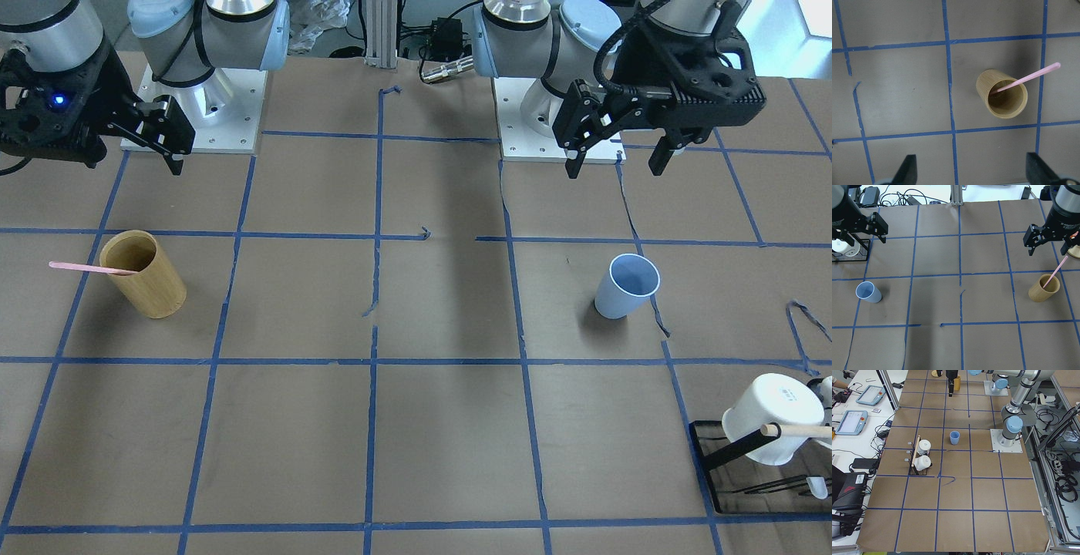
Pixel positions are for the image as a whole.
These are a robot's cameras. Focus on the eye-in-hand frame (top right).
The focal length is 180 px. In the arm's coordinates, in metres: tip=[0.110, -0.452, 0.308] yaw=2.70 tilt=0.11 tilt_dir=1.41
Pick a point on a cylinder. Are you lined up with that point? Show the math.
Cylinder: at (1002, 96)
Going straight down, the gripper lands at: (958, 91)
Offset right in the picture ≈ 0.110 m
Offset up in the picture ≈ -0.011 m
Picture right, in the arm's axes = (cos(yaw), sin(yaw)) = (cos(2.70), sin(2.70)) = (-0.904, 0.427)
Picture up, in the arm's axes = (-sin(yaw), cos(yaw)) = (-0.427, -0.904)
Move = offset right · picture right + offset up · picture up = 0.110 · (-0.904, 0.427) + (-0.011) · (-0.427, -0.904) = (-0.095, 0.057) m
New position = tip + move = (0.110, -0.452) + (-0.095, 0.057) = (0.015, -0.395) m
Distance to move = √((-0.095)² + 0.057²) = 0.111 m
Lined up (within 0.02 m)? 0.111 ≥ 0.02, so no
